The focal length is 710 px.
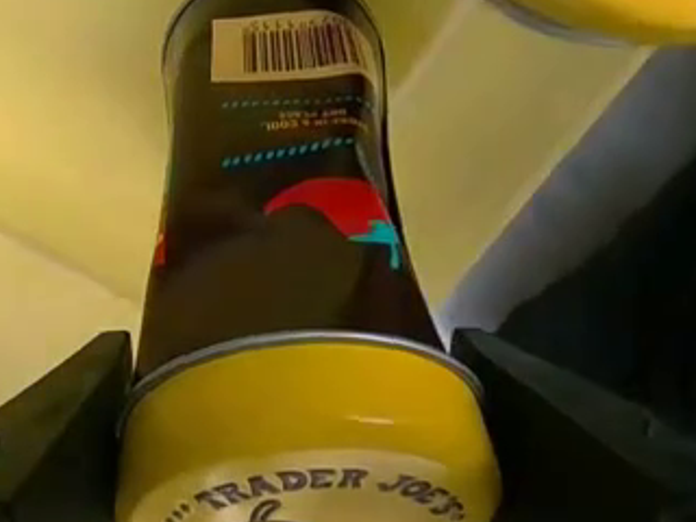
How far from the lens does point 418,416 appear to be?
7.6 cm

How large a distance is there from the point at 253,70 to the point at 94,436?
0.223 ft

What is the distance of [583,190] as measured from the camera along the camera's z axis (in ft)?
0.628

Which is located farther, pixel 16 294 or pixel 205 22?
pixel 16 294

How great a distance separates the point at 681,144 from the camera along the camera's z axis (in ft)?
0.619

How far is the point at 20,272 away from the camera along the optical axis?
0.609ft

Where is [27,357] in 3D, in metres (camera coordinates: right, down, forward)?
(-0.095, 0.029, 0.199)

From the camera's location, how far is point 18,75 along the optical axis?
0.161m

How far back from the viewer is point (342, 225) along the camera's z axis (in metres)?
0.094

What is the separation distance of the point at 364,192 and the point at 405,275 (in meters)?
0.015

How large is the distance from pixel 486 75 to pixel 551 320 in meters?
0.062

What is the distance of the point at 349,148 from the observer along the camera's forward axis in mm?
107

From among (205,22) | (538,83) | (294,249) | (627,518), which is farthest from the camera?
(538,83)

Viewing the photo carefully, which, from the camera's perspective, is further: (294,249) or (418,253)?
(418,253)

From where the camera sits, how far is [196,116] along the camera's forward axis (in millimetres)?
115

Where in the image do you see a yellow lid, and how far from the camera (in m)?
[307,438], 0.072 m

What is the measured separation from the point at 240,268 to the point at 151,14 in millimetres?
97

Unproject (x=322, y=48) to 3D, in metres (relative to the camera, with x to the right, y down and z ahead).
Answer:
(-0.005, -0.037, 0.123)
